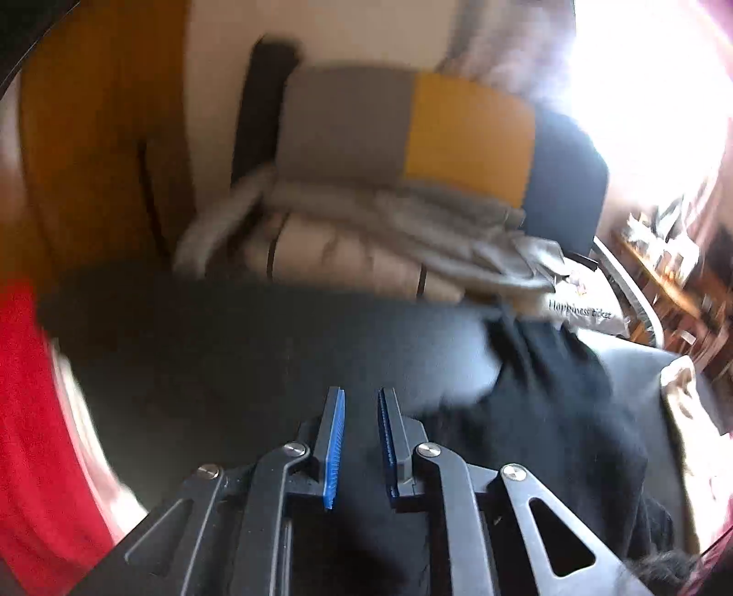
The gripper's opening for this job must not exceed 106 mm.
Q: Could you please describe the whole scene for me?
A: A two-fingered gripper with blue inner pads points over a dark surface, with a crumpled black cloth on the right and red and white fabric on the left. Behind the surface is a chair with a grey, yellow and dark backrest and some fabric piled on it. Bright light comes in at the upper right, and the picture is rather blurry.
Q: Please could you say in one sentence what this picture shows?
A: A gripper with blue-lined fingers reaches over a dark surface with fabric lying on it, in front of a chair in a brightly lit room.
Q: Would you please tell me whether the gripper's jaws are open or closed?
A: Open
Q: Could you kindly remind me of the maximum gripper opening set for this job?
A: 106 mm
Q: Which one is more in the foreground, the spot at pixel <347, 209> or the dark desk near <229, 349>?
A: dark desk near <229, 349>
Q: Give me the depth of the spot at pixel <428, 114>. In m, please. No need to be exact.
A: 0.65
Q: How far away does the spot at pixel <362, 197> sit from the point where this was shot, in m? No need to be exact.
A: 0.68
